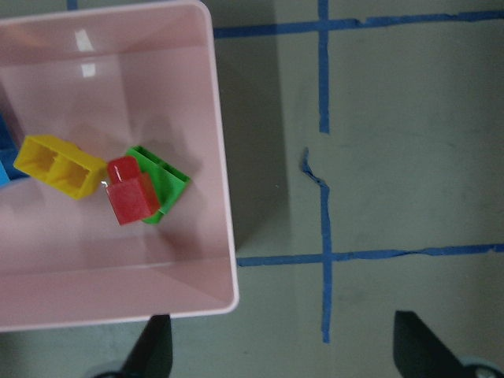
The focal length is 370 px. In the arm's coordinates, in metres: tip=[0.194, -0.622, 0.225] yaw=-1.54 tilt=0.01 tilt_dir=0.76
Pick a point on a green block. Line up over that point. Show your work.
Green block: at (170, 181)
Going straight down, the gripper lands at: (267, 221)
Gap right in the picture ~ -0.092 m
Gap up in the picture ~ 0.047 m
Picture right, in the arm's axes = (cos(yaw), sin(yaw)) = (cos(-1.54), sin(-1.54)) = (0.031, -1.000)
Picture up, in the arm's axes = (-sin(yaw), cos(yaw)) = (1.000, 0.031)
Move = gap right * picture right + gap up * picture up = -0.092 * (0.031, -1.000) + 0.047 * (1.000, 0.031) = (0.044, 0.093) m
Target = tip + move = (0.194, -0.622) + (0.044, 0.093) = (0.238, -0.529) m
Distance to move = sqrt(0.044**2 + 0.093**2) = 0.103 m
Lined up before the move (within 0.02 m)? 0.103 >= 0.02, so no
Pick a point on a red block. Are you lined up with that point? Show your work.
Red block: at (130, 190)
Going straight down, the gripper lands at: (267, 221)
Gap right in the picture ~ -0.120 m
Gap up in the picture ~ 0.042 m
Picture right, in the arm's axes = (cos(yaw), sin(yaw)) = (cos(-1.54), sin(-1.54)) = (0.031, -1.000)
Picture up, in the arm's axes = (-sin(yaw), cos(yaw)) = (1.000, 0.031)
Move = gap right * picture right + gap up * picture up = -0.120 * (0.031, -1.000) + 0.042 * (1.000, 0.031) = (0.038, 0.121) m
Target = tip + move = (0.194, -0.622) + (0.038, 0.121) = (0.232, -0.501) m
Distance to move = sqrt(0.038**2 + 0.121**2) = 0.127 m
Lined up (within 0.02 m)? 0.127 >= 0.02, so no
